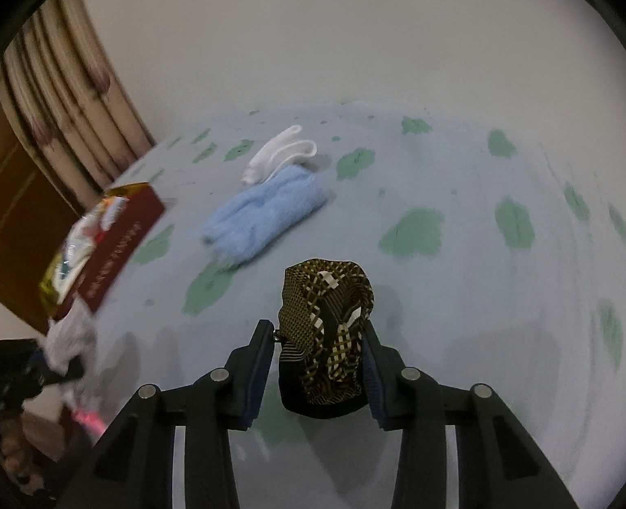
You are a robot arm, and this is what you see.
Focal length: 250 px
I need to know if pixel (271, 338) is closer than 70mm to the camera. No
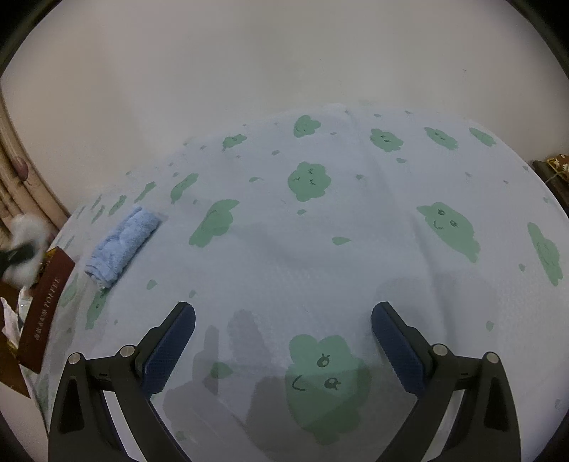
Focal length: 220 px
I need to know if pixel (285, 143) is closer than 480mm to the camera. Yes
